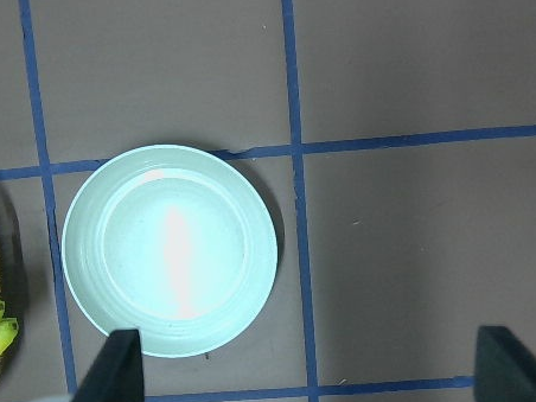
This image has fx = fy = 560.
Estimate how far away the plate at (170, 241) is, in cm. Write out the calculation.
True size ≈ 19.7 cm
Edges: (73, 203), (267, 297)
Size in the image = √((267 − 73)² + (297 − 203)²) = 216 px
Depth = focal length × true size ÷ size in the image = 560 × 19.7 ÷ 216 = 51.1 cm
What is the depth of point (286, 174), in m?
0.515
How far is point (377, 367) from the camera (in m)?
0.537
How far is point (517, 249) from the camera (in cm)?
51.7
